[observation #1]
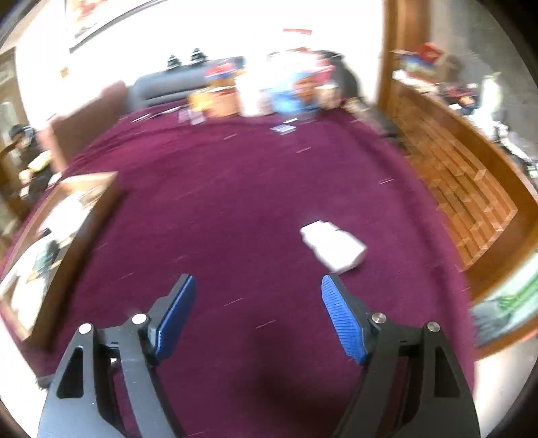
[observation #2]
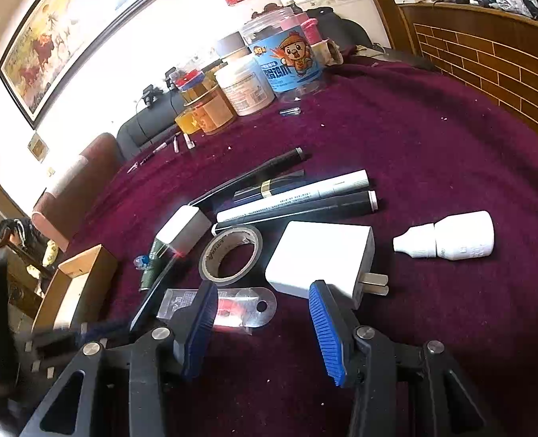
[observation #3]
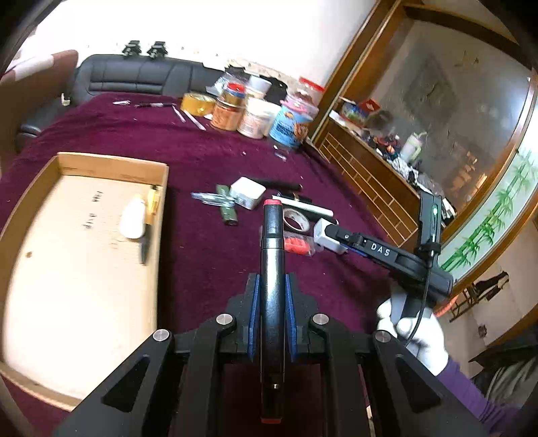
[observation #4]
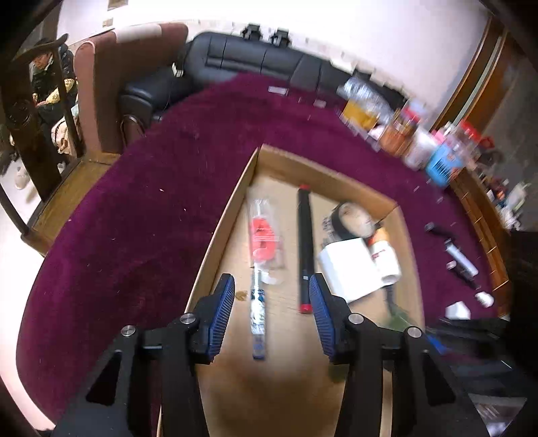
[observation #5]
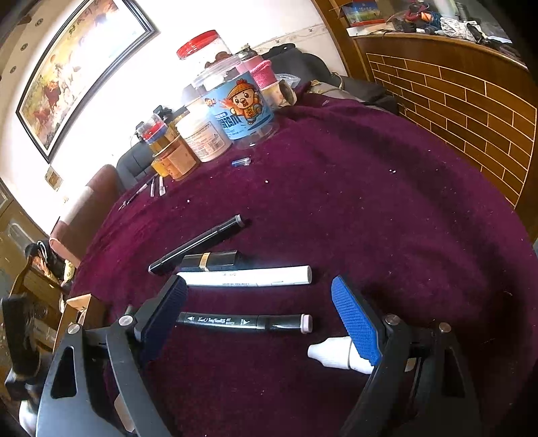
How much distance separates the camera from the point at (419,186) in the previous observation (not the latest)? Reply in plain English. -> The camera is 0.403 m from the point at (419,186) in the previous observation (not the latest).
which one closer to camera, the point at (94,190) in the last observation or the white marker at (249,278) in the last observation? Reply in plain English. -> The white marker at (249,278) in the last observation, it seems.
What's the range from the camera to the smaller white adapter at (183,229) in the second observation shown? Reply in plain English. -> The smaller white adapter at (183,229) in the second observation shown sits about 0.231 m away.
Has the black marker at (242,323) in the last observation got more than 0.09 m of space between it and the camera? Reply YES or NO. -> YES
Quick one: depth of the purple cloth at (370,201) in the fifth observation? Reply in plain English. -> Somewhere near 0.166 m.
